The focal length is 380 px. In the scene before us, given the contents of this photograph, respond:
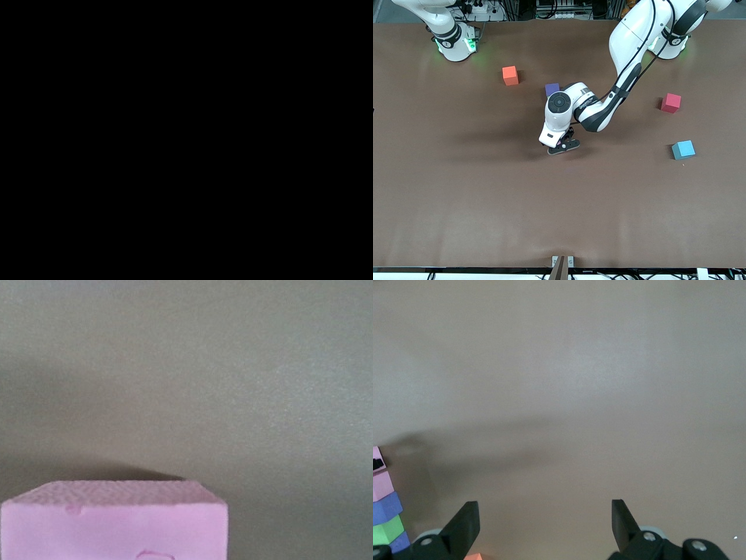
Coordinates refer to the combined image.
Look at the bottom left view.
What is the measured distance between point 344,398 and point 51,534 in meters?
0.134

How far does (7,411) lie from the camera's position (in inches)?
5.79

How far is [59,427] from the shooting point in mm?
151

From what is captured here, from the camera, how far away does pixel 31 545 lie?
0.090m

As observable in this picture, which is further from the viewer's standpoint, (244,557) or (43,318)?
(244,557)

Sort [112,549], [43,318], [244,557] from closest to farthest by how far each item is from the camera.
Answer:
[112,549] → [43,318] → [244,557]

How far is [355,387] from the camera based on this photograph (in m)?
0.171

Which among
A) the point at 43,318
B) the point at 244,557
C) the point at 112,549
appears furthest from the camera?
the point at 244,557

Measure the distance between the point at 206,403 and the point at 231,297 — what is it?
43 mm

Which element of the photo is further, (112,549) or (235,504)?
(235,504)

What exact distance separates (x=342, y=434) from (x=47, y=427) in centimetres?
12.6

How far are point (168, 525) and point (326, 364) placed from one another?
108 mm

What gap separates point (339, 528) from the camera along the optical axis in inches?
6.85

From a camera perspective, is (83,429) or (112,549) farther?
(83,429)

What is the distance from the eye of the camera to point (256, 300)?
16.1cm

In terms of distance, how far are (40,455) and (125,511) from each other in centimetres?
7.3

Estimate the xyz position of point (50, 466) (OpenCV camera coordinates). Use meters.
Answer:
(-0.057, 0.019, 0.151)

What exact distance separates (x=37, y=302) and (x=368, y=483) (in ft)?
0.525

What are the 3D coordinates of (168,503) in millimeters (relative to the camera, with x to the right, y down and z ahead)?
(-5, 22, 100)

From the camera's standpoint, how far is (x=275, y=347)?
6.45 inches

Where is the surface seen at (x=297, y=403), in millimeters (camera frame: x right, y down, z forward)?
(46, -7, 167)

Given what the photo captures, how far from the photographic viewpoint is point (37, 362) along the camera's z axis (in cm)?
14.8

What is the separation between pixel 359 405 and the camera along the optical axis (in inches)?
6.75
